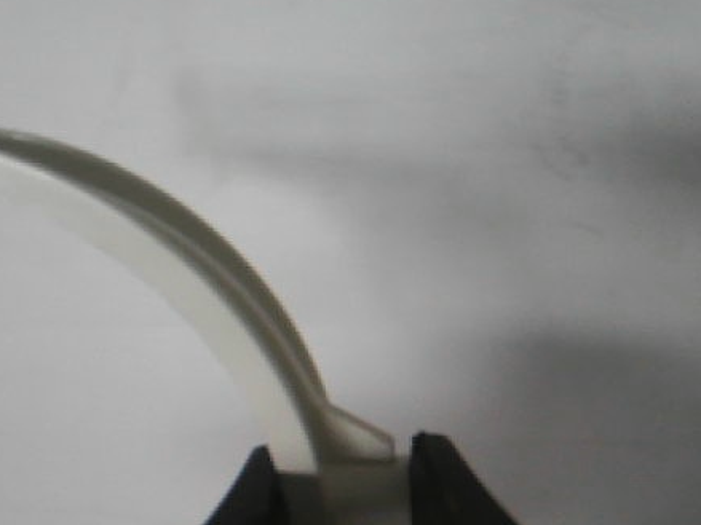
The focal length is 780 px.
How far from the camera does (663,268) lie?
19.4 centimetres

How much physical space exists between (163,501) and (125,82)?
4.52 inches

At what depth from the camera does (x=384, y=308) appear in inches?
8.06

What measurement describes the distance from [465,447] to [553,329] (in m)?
0.039

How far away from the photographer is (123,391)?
21.6 centimetres

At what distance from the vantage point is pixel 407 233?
0.663 ft

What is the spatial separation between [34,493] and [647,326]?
0.569 feet

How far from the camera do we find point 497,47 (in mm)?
195

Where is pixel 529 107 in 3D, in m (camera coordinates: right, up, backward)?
(0.044, 0.038, -0.195)

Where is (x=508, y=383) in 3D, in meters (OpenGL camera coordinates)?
(0.041, -0.031, -0.202)

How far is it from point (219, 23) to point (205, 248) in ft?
0.368

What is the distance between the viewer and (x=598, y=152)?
194 millimetres

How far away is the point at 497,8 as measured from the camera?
19.4 cm

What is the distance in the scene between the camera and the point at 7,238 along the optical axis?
21.7 cm

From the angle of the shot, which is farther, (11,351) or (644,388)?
(11,351)

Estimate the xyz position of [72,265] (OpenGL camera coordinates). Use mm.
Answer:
(-76, -1, -215)

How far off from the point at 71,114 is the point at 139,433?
89mm

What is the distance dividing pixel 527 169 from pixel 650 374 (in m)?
0.060

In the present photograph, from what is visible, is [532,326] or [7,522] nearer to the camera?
[532,326]

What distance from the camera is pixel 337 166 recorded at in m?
0.203
